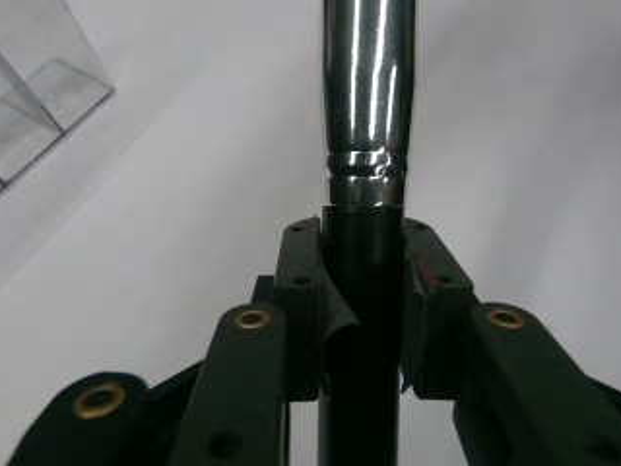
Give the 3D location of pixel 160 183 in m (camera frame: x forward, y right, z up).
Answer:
(0.221, -0.079, 0.026)

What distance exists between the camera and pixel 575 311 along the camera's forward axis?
0.590ft

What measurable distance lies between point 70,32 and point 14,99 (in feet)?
0.146

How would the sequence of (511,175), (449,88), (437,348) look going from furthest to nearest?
(449,88), (511,175), (437,348)

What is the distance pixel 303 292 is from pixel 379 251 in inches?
0.85

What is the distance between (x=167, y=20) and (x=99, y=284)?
0.192 m

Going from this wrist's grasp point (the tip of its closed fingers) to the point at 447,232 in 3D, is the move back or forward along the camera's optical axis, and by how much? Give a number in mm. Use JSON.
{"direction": "forward", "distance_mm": 87}

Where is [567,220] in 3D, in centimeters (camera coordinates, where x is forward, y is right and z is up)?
(20.0, 12.3, 0.6)

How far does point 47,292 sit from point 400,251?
0.177 metres

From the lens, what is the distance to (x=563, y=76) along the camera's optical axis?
24.5cm

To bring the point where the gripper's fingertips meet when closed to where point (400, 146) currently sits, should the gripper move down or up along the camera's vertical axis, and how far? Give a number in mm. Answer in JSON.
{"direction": "up", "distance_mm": 26}

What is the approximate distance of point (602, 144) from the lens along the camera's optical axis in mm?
220

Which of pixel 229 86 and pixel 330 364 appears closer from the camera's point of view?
pixel 330 364

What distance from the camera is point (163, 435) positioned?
0.063m

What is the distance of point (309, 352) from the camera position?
0.077 meters

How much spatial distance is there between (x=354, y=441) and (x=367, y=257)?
3.9 centimetres

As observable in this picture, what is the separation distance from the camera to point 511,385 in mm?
56

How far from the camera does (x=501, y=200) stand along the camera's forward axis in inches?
8.15

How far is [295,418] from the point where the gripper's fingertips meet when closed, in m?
0.085

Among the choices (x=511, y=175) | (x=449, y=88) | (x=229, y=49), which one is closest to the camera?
(x=511, y=175)

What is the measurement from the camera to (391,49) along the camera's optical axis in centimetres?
8.4

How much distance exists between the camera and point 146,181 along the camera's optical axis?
223 mm

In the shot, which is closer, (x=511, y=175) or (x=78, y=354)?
(x=78, y=354)

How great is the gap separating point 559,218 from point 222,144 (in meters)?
0.176

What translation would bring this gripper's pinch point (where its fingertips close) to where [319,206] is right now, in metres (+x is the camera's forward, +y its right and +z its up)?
(0.097, -0.006, 0.021)

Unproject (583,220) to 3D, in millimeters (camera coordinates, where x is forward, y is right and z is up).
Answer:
(200, 131, 6)

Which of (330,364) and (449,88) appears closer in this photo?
(330,364)
